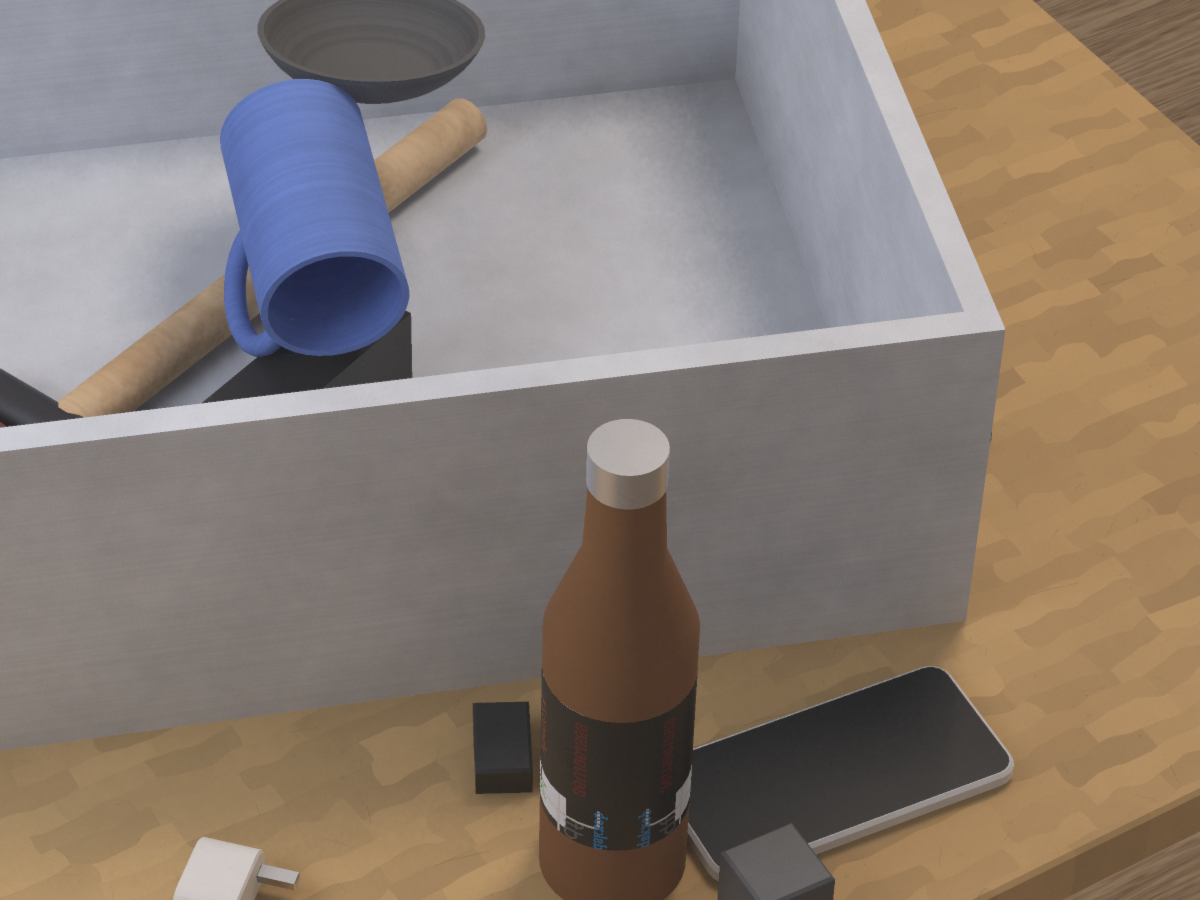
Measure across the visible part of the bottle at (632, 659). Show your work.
Actual span ≈ 5.9 cm
Opposite edges: (542, 658), (697, 661)
Span in pixels = √((697 − 542)² + (661 − 658)²) = 155 px
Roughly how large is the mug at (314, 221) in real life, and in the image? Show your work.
Actual span ≈ 12.5 cm
Opposite edges: (311, 79), (318, 355)
Span in pixels = √((318 − 311)² + (355 − 79)²) = 276 px
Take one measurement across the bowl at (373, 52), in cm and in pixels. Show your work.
Actual span ≈ 9.7 cm
Opposite edges: (267, 52), (477, 52)
Span in pixels = 477 − 267 = 210 px
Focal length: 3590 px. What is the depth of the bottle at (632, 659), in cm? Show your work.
Depth = focal length × actual span / span in pixels = 3590 × 5.9 / 155 = 136.7 cm
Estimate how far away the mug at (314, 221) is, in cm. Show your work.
Depth = focal length × actual span / span in pixels = 3590 × 12.5 / 276 = 162.6 cm
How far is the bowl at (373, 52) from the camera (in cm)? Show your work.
Depth = focal length × actual span / span in pixels = 3590 × 9.7 / 210 = 165.8 cm
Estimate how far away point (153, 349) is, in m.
1.64
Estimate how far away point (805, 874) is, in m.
1.42
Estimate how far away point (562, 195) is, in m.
1.76
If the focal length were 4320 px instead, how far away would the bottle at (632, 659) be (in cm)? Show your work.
Depth = focal length × actual span / span in pixels = 4320 × 5.9 / 155 = 164.4 cm
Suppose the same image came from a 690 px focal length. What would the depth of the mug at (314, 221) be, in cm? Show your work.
Depth = focal length × actual span / span in pixels = 690 × 12.5 / 276 = 31.2 cm
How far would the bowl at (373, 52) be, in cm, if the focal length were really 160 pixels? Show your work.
Depth = focal length × actual span / span in pixels = 160 × 9.7 / 210 = 7.4 cm
